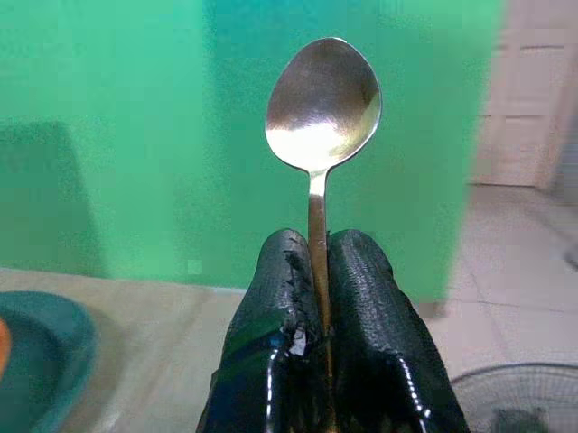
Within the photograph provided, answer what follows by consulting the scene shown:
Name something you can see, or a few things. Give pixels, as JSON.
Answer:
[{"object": "bowl", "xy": [47, 368]}]

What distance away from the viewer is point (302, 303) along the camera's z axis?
0.066 metres

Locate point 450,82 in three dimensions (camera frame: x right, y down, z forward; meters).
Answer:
(0.130, -0.105, 0.290)

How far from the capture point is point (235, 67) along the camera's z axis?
318 millimetres

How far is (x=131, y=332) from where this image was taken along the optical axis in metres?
0.356

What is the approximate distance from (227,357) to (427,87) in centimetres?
29.2

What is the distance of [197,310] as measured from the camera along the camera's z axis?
0.385 meters

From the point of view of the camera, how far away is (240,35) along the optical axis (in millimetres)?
306

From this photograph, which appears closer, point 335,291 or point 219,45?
point 335,291

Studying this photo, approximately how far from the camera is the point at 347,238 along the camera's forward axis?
0.091 meters

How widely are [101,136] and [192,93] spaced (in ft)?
0.366

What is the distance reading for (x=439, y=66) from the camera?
0.286m

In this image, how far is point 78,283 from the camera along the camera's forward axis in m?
0.441

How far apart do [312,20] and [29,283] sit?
43.8cm

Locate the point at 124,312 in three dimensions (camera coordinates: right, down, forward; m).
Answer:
(-0.172, 0.104, 0.386)

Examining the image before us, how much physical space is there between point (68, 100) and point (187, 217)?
0.529 ft

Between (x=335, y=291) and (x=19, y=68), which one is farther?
(x=19, y=68)

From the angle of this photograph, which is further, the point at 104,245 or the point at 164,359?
the point at 104,245
